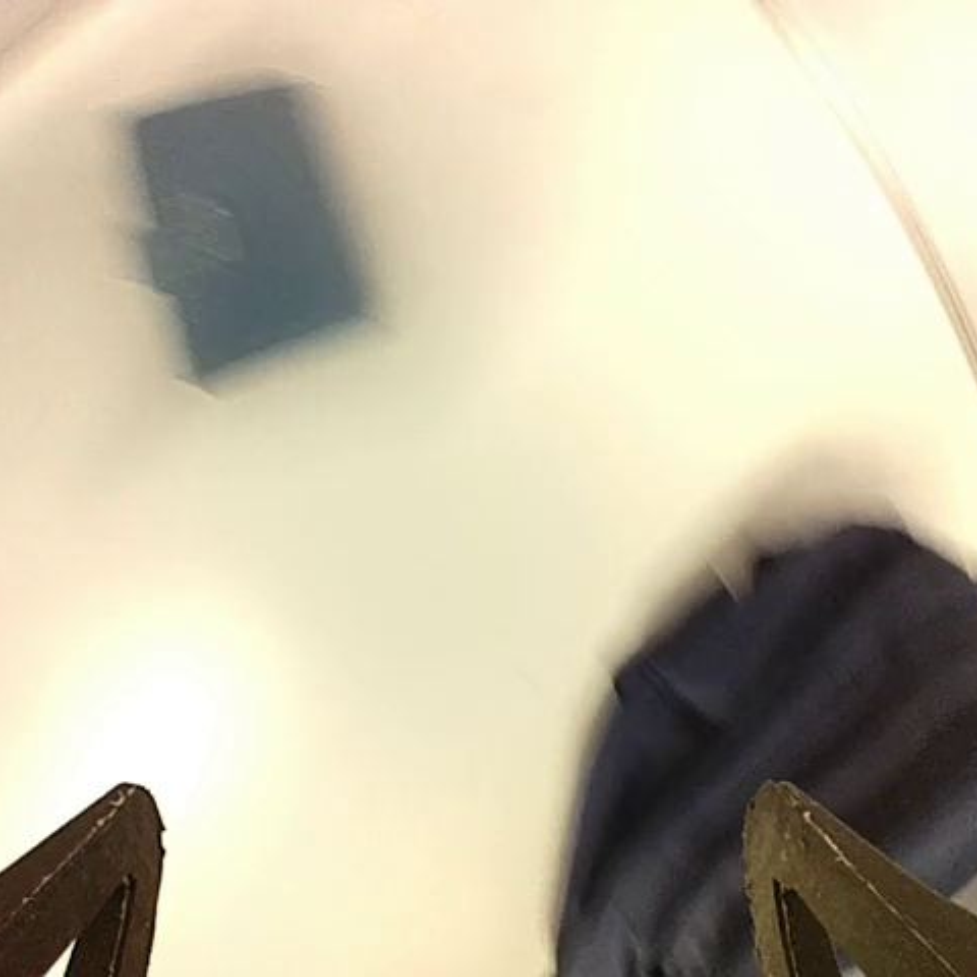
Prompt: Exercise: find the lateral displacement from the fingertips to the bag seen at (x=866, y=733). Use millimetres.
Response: 171 mm right

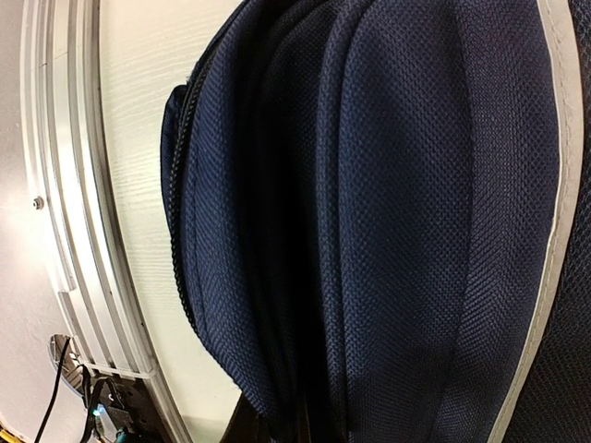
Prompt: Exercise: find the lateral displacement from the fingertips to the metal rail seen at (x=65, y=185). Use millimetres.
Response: 184 mm left

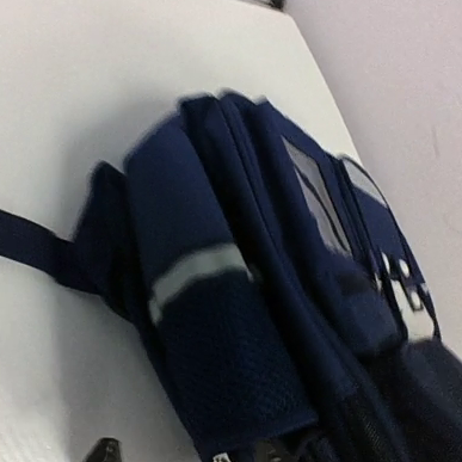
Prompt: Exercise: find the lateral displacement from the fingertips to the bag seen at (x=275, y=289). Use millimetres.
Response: 34 mm right

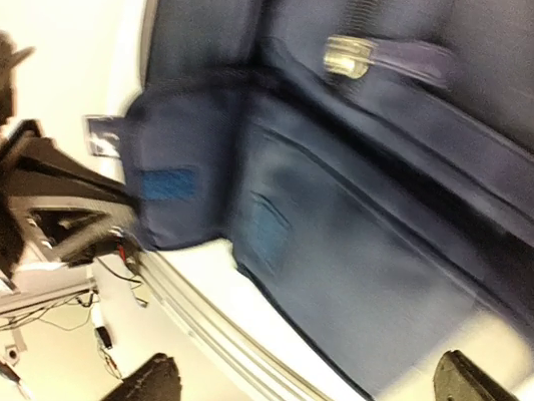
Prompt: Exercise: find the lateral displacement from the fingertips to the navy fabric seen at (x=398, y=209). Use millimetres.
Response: 30 mm right

